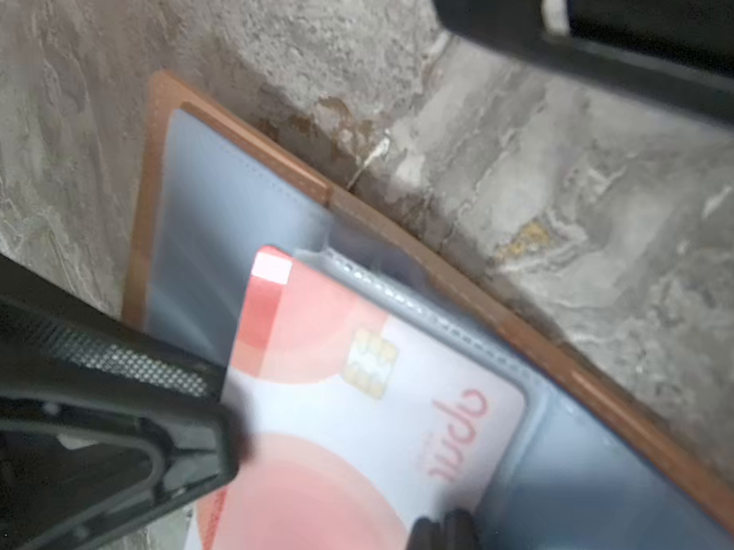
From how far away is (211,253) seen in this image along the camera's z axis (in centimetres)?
13.5

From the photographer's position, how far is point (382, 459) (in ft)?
0.34

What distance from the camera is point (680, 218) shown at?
0.07 meters

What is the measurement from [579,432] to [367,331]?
3.9 centimetres

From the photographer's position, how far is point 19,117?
0.820 ft

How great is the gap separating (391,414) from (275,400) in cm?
2.6

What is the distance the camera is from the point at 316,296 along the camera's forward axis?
0.10 metres

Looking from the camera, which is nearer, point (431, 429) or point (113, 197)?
point (431, 429)

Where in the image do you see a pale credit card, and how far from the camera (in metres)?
(369, 432), 0.102 metres

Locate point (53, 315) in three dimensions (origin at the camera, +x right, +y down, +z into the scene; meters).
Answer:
(-0.065, 0.008, 0.123)

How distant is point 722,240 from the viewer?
0.07m

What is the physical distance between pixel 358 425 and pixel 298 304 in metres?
0.02

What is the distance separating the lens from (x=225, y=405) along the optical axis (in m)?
0.12

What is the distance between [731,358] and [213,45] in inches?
5.31

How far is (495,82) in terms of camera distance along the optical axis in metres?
0.09

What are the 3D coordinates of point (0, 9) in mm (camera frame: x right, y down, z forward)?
(-158, -110, 250)

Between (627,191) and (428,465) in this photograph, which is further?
(428,465)

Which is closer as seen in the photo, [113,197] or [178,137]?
[178,137]
